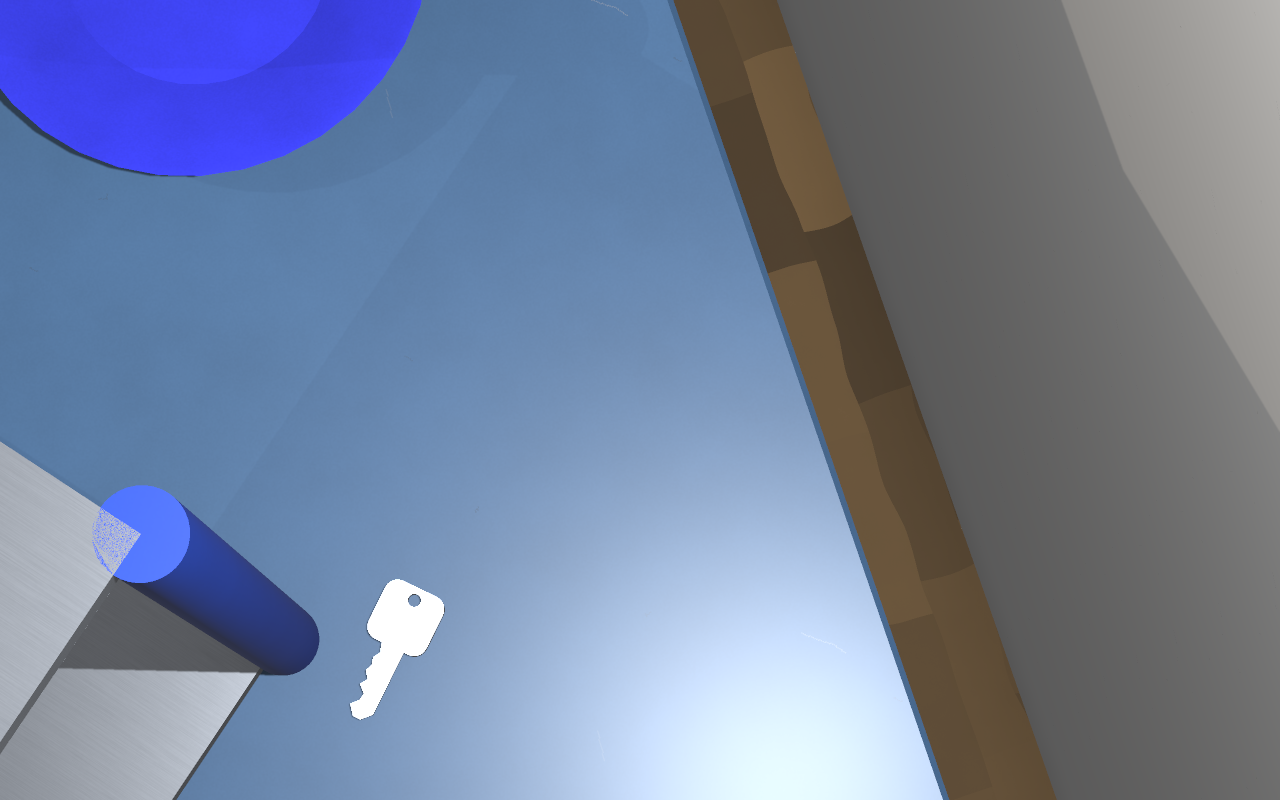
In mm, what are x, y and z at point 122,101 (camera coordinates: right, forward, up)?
(-160, 1040, 92)

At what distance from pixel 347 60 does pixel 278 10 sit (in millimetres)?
31

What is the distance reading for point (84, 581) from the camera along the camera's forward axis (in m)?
0.75

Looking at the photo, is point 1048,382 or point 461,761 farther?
point 1048,382

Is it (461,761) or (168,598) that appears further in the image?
(461,761)

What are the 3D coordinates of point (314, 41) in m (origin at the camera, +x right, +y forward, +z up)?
(-0.101, 1.046, 0.112)

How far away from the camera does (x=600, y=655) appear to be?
1023 mm

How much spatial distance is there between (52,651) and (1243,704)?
618 millimetres

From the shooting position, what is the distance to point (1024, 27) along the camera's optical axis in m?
1.24

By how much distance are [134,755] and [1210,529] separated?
40.9 centimetres

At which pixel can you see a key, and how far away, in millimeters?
[396,638], 1021 millimeters

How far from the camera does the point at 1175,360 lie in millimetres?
1166

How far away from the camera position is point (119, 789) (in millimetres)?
1010

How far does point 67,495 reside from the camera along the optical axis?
75.0 centimetres

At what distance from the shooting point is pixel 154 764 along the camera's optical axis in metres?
1.01

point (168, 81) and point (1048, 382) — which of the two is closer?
point (168, 81)

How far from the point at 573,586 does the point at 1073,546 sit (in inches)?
21.49

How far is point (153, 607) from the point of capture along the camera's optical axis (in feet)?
3.34
